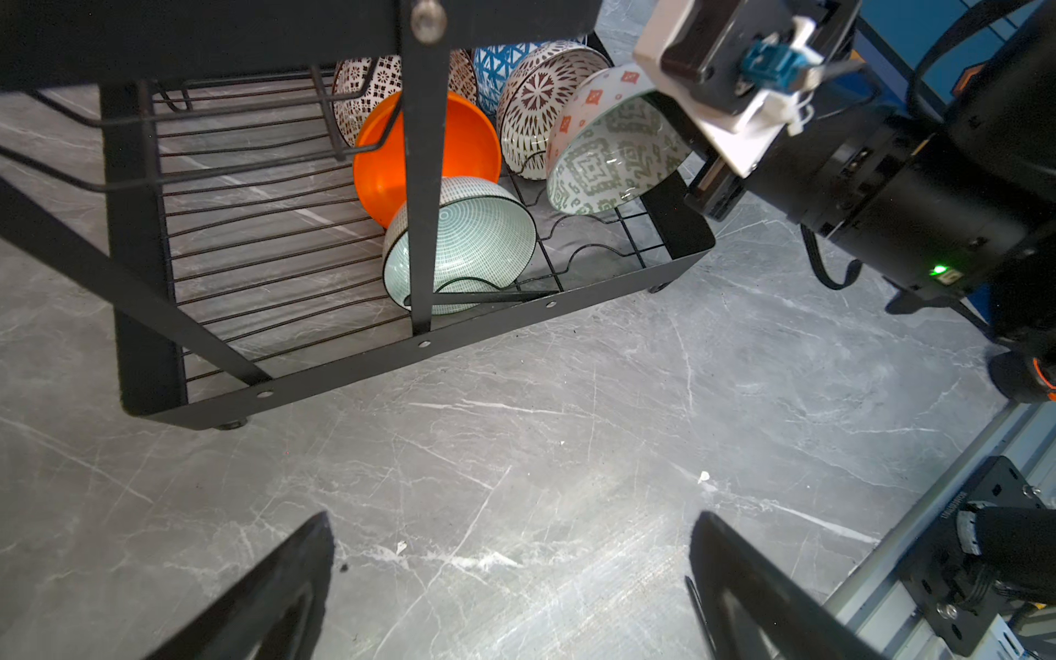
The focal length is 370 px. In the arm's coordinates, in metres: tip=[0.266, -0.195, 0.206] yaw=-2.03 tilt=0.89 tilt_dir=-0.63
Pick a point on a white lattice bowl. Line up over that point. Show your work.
White lattice bowl: pixel (544, 81)
Spot straight below the gripper: (455, 509)
Offset right in the picture ≈ 0.050 m
Offset up in the picture ≈ 0.301 m
Picture right, in the arm's axes = (cos(yaw), sin(yaw)) = (cos(-2.03), sin(-2.03)) = (-0.443, -0.896)
Picture up, in the arm's axes = (-sin(yaw), cos(yaw)) = (0.896, -0.443)
Move = offset right · picture right + offset up · picture up = 0.050 · (-0.443, -0.896) + 0.301 · (0.896, -0.443) = (0.248, -0.178) m
Target = tip + move = (0.266, -0.195) + (0.248, -0.178) = (0.514, -0.373) m
Distance to move = √(0.248² + (-0.178)²) = 0.305 m
Lined up before the move (within 0.02 m)? 0.305 ≥ 0.02, so no
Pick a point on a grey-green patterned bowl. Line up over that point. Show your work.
Grey-green patterned bowl: pixel (485, 230)
Spot straight below the gripper: (455, 509)
Offset right in the picture ≈ 0.008 m
Offset up in the picture ≈ 0.179 m
Picture right, in the arm's axes = (cos(yaw), sin(yaw)) = (cos(-2.03), sin(-2.03)) = (-0.443, -0.896)
Picture up, in the arm's axes = (-sin(yaw), cos(yaw)) = (0.896, -0.443)
Move = offset right · picture right + offset up · picture up = 0.008 · (-0.443, -0.896) + 0.179 · (0.896, -0.443) = (0.157, -0.086) m
Target = tip + move = (0.266, -0.195) + (0.157, -0.086) = (0.423, -0.281) m
Distance to move = √(0.157² + (-0.086)²) = 0.179 m
Lined up before the move (within 0.02 m)? 0.179 ≥ 0.02, so no
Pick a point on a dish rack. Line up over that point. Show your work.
Dish rack: pixel (258, 317)
Spot straight below the gripper: (455, 509)
Offset right in the picture ≈ -0.157 m
Offset up in the picture ≈ 0.128 m
Picture right, in the arm's axes = (cos(yaw), sin(yaw)) = (cos(-2.03), sin(-2.03)) = (-0.443, -0.896)
Picture up, in the arm's axes = (-sin(yaw), cos(yaw)) = (0.896, -0.443)
Move = offset right · picture right + offset up · picture up = -0.157 · (-0.443, -0.896) + 0.128 · (0.896, -0.443) = (0.184, 0.084) m
Target = tip + move = (0.266, -0.195) + (0.184, 0.084) = (0.450, -0.111) m
Distance to move = √(0.184² + 0.084²) = 0.202 m
Lined up before the move (within 0.02 m)? 0.202 ≥ 0.02, so no
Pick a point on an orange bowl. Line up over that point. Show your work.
Orange bowl: pixel (471, 141)
Spot straight below the gripper: (455, 509)
Offset right in the picture ≈ -0.007 m, ignoring height (the point only appears right of the landing spot because of the viewpoint)
Offset up in the picture ≈ 0.248 m
Picture right, in the arm's axes = (cos(yaw), sin(yaw)) = (cos(-2.03), sin(-2.03)) = (-0.443, -0.896)
Picture up, in the arm's axes = (-sin(yaw), cos(yaw)) = (0.896, -0.443)
Move = offset right · picture right + offset up · picture up = -0.007 · (-0.443, -0.896) + 0.248 · (0.896, -0.443) = (0.225, -0.104) m
Target = tip + move = (0.266, -0.195) + (0.225, -0.104) = (0.491, -0.299) m
Distance to move = √(0.225² + (-0.104)²) = 0.248 m
Lined up before the move (within 0.02 m)? 0.248 ≥ 0.02, so no
